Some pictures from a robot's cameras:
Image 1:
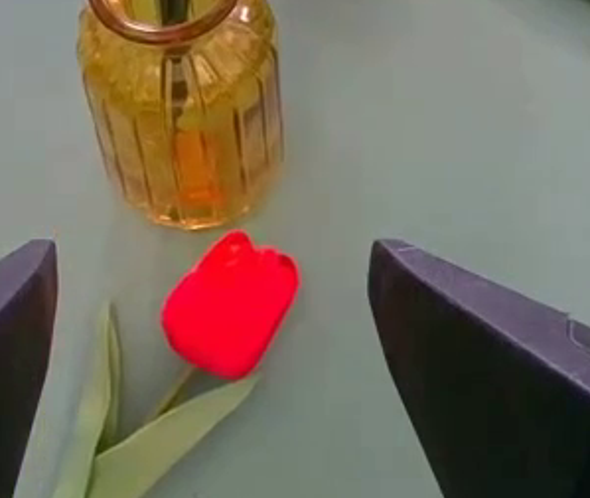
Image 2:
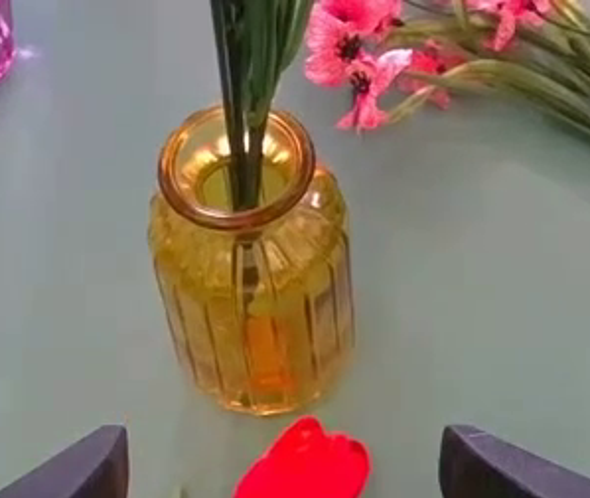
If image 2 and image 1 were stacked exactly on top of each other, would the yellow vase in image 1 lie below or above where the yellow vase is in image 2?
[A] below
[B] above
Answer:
B
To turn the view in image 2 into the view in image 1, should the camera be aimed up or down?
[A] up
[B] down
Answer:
B
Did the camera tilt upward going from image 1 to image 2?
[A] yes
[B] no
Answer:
A
